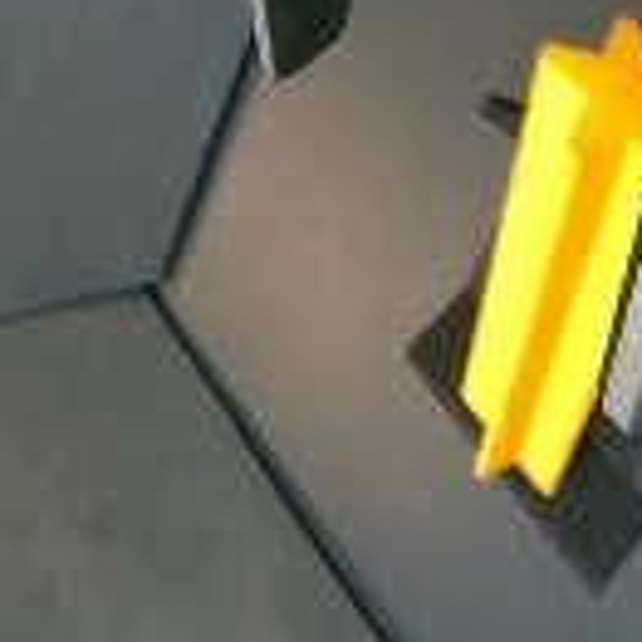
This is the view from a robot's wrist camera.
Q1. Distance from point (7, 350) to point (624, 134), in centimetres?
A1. About 42.2 centimetres, straight-line.

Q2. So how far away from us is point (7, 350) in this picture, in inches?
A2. Its depth is about 20.3 inches.

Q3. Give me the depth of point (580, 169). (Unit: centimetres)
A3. Maybe 21.0 centimetres.

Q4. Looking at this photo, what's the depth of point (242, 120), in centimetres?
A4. Around 46.2 centimetres.

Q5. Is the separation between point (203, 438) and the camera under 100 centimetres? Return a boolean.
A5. true

